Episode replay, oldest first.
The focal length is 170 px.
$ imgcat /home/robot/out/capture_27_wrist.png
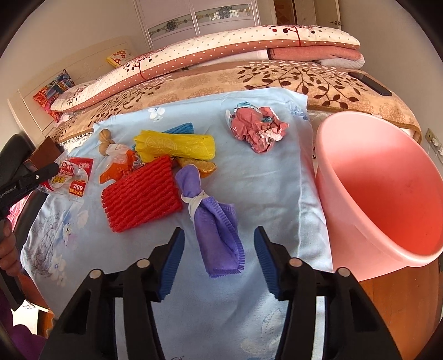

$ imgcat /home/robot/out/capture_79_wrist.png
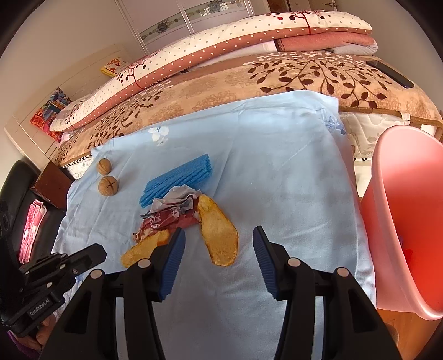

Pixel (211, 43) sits 368 mm from the camera.
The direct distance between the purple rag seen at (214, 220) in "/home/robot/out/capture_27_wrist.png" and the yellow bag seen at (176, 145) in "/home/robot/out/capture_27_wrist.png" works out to 99 mm.
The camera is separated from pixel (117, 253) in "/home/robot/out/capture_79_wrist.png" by 175 mm.
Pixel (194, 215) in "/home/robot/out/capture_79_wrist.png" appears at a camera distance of 169 mm.
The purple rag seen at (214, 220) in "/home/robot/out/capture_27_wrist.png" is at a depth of 124 mm.
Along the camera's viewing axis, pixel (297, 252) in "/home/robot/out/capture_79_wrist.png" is 122 mm out.
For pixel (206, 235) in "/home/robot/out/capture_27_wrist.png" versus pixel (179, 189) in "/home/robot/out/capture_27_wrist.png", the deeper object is pixel (179, 189) in "/home/robot/out/capture_27_wrist.png".
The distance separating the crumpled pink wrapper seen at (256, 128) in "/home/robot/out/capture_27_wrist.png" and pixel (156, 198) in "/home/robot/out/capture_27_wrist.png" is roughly 134 mm.
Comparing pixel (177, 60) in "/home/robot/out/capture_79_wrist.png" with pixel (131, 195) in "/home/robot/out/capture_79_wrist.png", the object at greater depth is pixel (177, 60) in "/home/robot/out/capture_79_wrist.png".
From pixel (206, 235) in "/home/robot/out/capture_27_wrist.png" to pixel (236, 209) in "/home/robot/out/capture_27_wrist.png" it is 51 mm.
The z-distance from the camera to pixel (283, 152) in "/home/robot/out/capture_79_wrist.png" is 186 mm.
